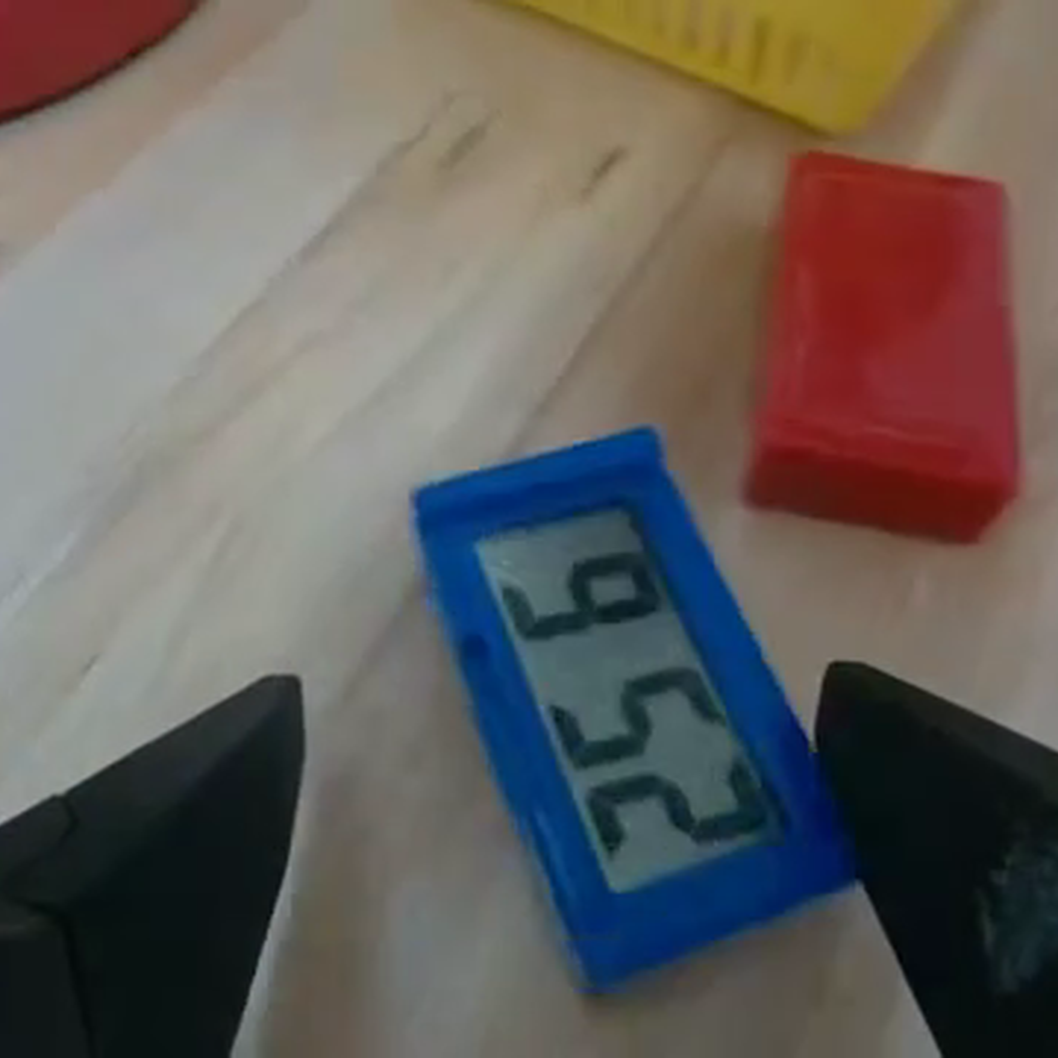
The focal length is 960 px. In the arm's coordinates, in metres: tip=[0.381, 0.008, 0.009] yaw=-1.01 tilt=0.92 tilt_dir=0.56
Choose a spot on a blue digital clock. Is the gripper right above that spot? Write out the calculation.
Blue digital clock: pixel (633, 700)
Going straight down, the gripper lands at: (573, 709)
Error right in the picture ≈ 0.007 m
Error up in the picture ≈ 0.002 m
Picture right, in the arm's axes = (cos(yaw), sin(yaw)) = (cos(-1.01), sin(-1.01)) = (0.532, -0.847)
Picture up, in the arm's axes = (-sin(yaw), cos(yaw)) = (0.847, 0.532)
Move = error right × picture right + error up × picture up = 0.007 × (0.532, -0.847) + 0.002 × (0.847, 0.532) = (0.005, -0.005) m
Target = tip + move = (0.381, 0.008) + (0.005, -0.005) = (0.386, 0.003) m
Length of the move = √(0.005² + (-0.005)²) = 0.007 m
Lined up (within 0.02 m)? 0.007 < 0.02, so yes
